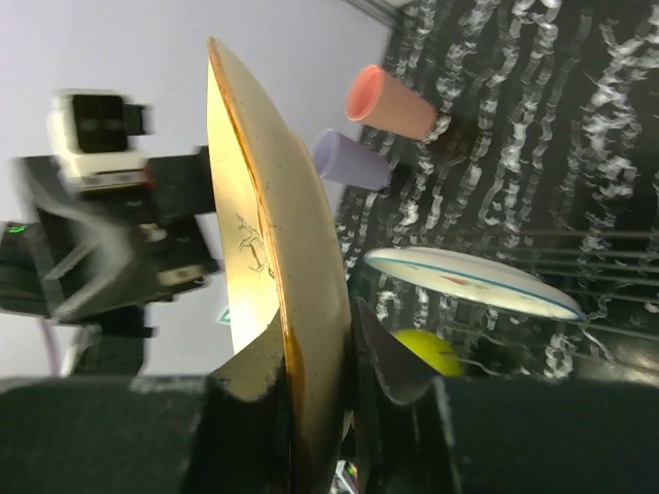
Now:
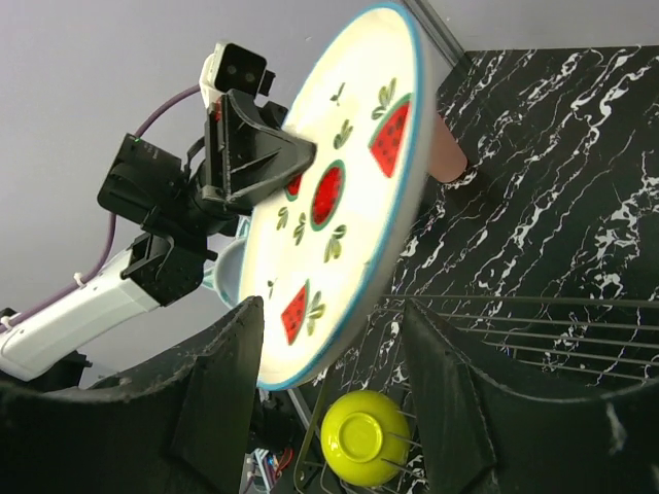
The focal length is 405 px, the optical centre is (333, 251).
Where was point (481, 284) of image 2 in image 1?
[491, 222]
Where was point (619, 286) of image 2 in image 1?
[632, 169]
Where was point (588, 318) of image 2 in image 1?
[607, 213]
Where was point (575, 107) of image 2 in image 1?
[520, 13]
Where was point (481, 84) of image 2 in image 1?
[422, 31]
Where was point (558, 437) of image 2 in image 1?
on the gripper
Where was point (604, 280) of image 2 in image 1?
[613, 169]
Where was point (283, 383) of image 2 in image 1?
moved
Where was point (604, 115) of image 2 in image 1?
[552, 7]
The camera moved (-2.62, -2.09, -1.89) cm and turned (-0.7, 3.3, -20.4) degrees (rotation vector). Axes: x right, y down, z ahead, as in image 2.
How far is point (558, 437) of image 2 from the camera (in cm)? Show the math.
Match in image 1: it moves with the camera, so can't triangulate
Depth by eye ≈ 4.8 cm
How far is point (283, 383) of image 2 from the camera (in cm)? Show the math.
Match in image 1: it moved, so can't triangulate
Depth by eye ≈ 18.1 cm
